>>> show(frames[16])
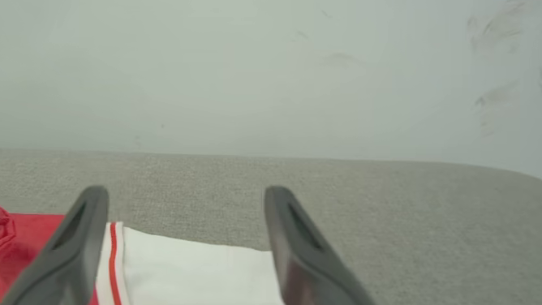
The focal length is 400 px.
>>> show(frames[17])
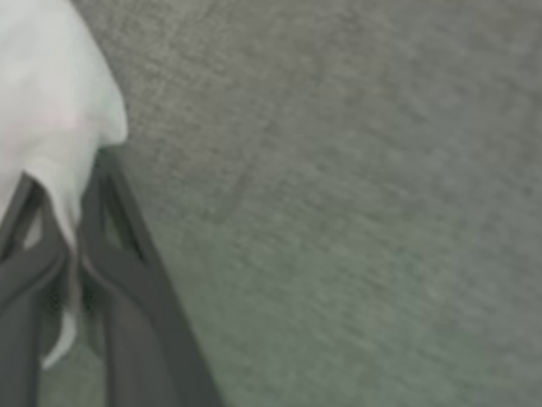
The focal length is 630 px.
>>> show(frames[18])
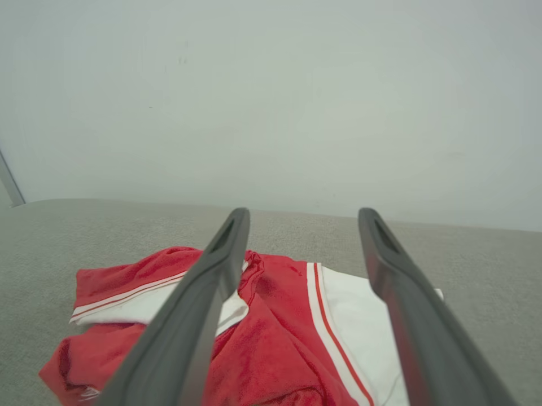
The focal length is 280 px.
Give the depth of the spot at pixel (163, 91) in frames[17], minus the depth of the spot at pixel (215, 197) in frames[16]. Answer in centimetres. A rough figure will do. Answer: -23 cm
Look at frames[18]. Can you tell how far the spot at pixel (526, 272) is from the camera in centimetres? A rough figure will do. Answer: 28 cm
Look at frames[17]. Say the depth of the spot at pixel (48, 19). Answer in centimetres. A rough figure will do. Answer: 9 cm
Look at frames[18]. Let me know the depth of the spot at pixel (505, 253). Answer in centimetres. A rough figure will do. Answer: 31 cm
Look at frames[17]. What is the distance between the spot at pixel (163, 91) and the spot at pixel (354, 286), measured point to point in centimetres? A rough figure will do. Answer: 4 cm
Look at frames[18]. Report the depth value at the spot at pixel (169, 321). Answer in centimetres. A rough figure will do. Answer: 7 cm
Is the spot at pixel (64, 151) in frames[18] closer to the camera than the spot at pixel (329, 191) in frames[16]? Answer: no
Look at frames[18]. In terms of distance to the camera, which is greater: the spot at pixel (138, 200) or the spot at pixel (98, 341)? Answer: the spot at pixel (138, 200)
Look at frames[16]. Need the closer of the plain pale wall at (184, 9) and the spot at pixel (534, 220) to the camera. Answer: the spot at pixel (534, 220)
